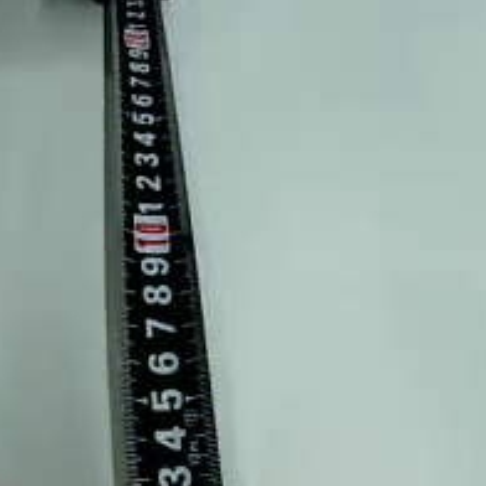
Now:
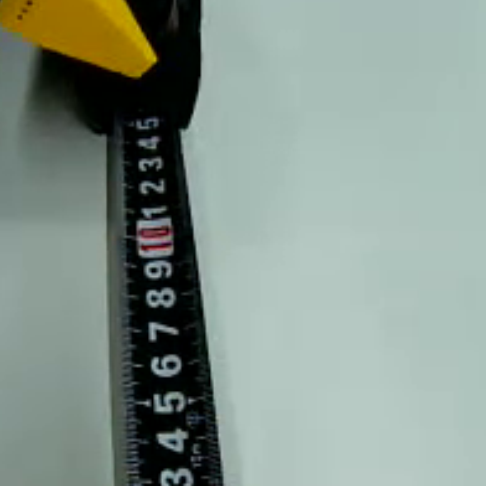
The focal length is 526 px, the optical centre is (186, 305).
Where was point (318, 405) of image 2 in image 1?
[275, 150]
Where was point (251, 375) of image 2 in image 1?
[221, 131]
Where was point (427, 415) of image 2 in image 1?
[368, 162]
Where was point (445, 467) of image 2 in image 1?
[388, 198]
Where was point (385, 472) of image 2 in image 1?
[336, 196]
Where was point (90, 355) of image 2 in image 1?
[95, 125]
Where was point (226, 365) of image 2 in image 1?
[201, 126]
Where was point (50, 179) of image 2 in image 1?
[64, 30]
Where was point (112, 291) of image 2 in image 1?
[113, 87]
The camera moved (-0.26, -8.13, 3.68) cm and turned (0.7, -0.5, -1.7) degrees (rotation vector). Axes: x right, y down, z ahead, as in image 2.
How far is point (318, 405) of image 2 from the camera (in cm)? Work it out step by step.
Same point in image 1: (275, 150)
Lens distortion: too large to triangulate
Depth by eye ≈ 14.5 cm
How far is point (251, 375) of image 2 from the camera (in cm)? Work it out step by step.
Same point in image 1: (221, 131)
Lens distortion: too large to triangulate
Depth by eye ≈ 14.9 cm
